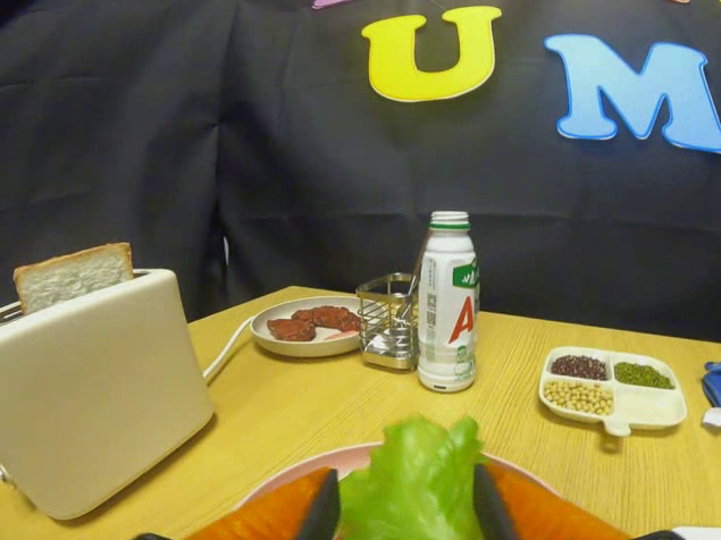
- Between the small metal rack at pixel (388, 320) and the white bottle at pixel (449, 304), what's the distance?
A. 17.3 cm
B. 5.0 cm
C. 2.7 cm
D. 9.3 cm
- D
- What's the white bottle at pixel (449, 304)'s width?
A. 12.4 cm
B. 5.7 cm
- B
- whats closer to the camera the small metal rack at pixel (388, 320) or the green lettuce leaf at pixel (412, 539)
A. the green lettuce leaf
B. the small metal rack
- A
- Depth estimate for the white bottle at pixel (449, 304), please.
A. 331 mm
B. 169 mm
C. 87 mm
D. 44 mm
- A
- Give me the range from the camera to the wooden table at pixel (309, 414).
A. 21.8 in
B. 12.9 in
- B
